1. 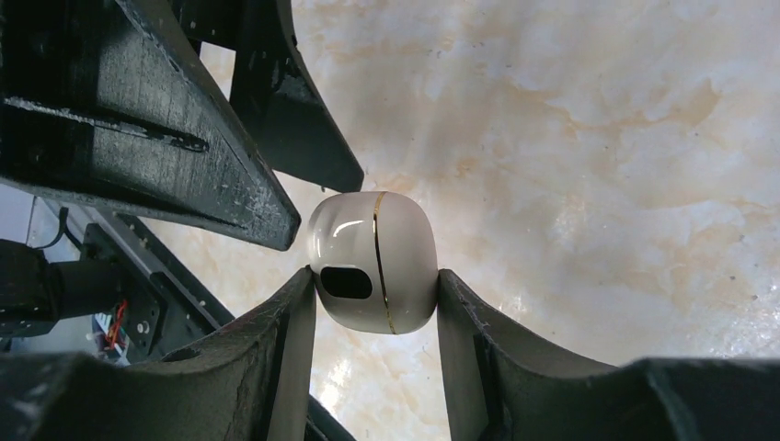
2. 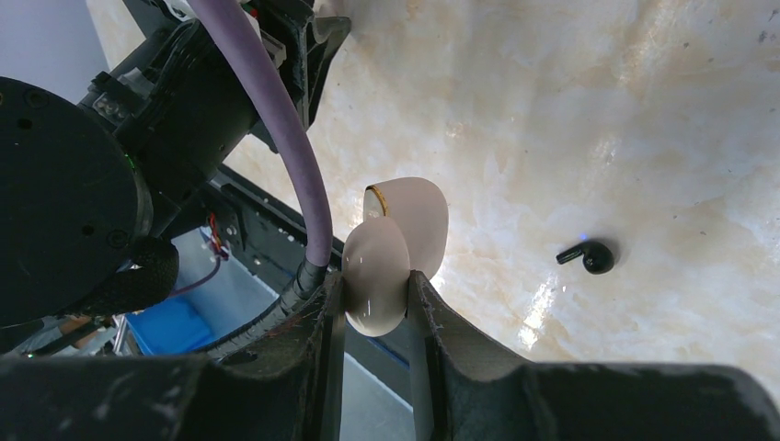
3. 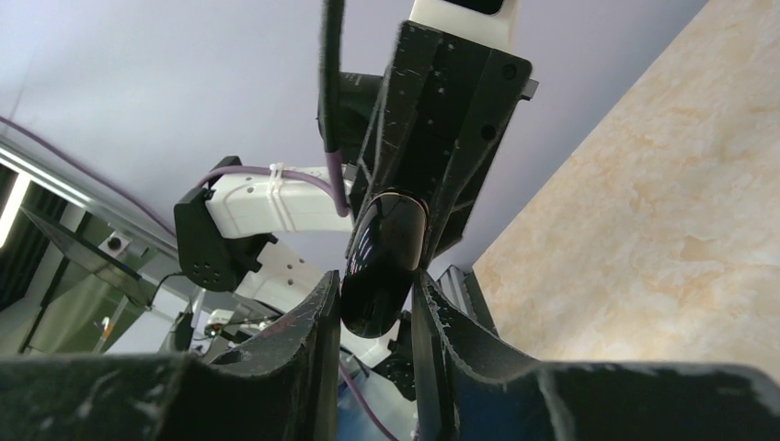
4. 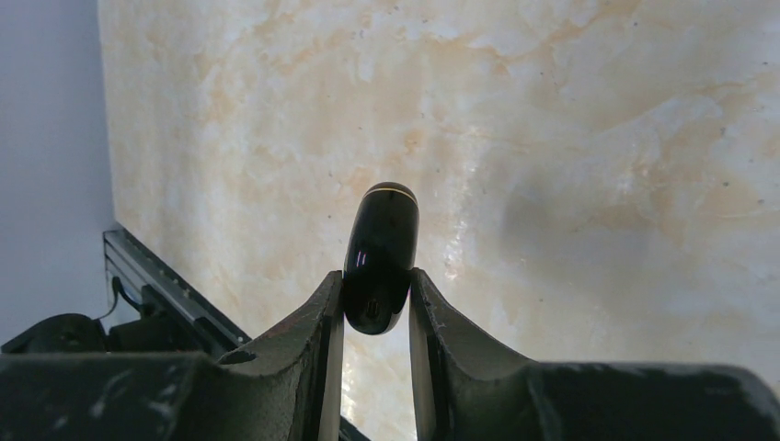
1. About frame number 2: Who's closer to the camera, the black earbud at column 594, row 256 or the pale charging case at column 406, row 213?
Going with the pale charging case.
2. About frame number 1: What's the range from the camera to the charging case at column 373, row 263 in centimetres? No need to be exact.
About 12 cm.
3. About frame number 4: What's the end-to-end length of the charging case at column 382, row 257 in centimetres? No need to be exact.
5 cm.
